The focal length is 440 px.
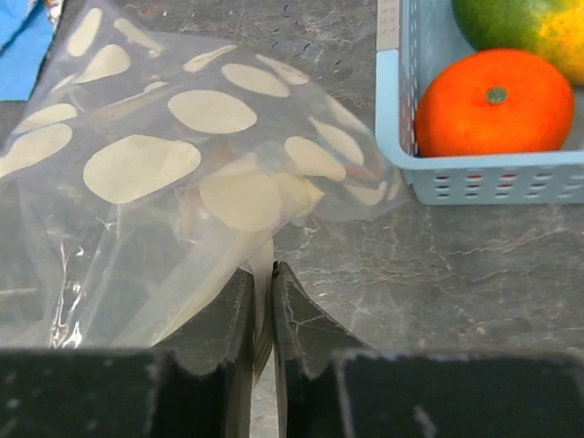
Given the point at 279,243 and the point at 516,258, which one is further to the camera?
the point at 279,243

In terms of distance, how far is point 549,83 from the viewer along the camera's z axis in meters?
0.220

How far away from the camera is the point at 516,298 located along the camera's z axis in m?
0.247

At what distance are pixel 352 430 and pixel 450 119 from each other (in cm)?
22.2

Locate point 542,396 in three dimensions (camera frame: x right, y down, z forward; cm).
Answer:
(1.8, 1.3, 3.3)

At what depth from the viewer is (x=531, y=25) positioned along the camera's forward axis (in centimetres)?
23.5

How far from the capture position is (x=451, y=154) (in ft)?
0.754

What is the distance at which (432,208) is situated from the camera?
10.87 inches

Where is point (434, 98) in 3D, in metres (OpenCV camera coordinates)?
(0.076, -0.065, 0.240)

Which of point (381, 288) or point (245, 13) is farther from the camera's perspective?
point (245, 13)

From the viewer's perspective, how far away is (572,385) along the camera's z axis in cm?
3.4

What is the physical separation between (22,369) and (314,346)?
0.054 meters

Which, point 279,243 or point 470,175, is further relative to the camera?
point 279,243

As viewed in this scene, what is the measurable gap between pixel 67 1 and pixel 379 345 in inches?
18.50

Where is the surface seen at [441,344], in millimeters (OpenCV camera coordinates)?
(84, 70, 253)

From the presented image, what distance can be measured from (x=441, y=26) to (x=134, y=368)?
1.087 ft

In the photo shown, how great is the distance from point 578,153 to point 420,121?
0.283 ft

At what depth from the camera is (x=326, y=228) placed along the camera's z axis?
0.294m

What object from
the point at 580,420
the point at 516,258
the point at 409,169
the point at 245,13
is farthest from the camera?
the point at 245,13

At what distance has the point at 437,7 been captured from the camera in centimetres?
31.5

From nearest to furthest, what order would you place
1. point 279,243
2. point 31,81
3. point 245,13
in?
1. point 279,243
2. point 245,13
3. point 31,81

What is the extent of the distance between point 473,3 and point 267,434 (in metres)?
0.280

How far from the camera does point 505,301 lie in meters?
0.249
